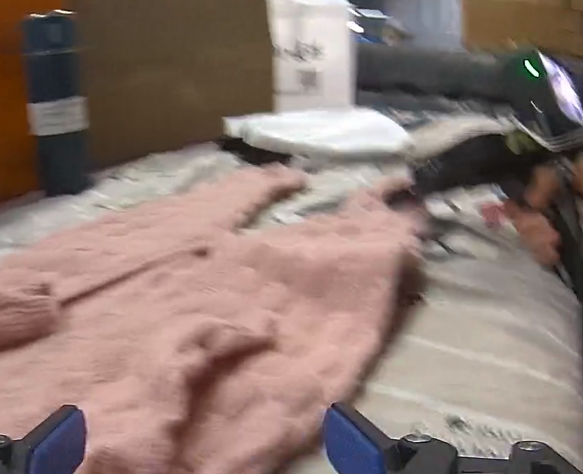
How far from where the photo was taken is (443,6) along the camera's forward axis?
6068mm

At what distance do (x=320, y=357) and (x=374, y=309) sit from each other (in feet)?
0.15

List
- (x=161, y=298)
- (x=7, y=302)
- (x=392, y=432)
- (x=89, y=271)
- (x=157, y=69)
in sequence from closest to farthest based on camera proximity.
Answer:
(x=392, y=432) < (x=7, y=302) < (x=161, y=298) < (x=89, y=271) < (x=157, y=69)

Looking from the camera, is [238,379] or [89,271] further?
[89,271]

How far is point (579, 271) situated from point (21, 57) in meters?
0.60

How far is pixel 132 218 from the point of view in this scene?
0.41 m

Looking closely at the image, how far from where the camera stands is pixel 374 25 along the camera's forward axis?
18.393 ft

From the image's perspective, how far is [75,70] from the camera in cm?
54.0

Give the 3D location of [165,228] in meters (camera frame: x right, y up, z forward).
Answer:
(-0.096, 0.007, 0.386)

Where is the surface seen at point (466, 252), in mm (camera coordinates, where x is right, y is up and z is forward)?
(128, -9, 361)

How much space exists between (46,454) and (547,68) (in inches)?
14.01

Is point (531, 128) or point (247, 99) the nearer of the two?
point (531, 128)

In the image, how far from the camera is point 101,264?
33.0 centimetres

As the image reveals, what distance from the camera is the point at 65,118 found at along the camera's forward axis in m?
0.54

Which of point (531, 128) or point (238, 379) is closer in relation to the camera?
point (238, 379)

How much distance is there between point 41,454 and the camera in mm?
92

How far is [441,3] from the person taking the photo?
19.873ft

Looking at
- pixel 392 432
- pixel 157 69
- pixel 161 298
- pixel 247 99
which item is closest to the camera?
pixel 392 432

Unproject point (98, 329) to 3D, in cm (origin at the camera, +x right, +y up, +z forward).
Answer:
(-10.0, -4.8, 25.4)

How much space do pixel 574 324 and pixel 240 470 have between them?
0.21 metres

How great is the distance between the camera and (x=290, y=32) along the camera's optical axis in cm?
97.7

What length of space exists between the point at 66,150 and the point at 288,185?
0.857 feet

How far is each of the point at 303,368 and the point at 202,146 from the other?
2.080 feet
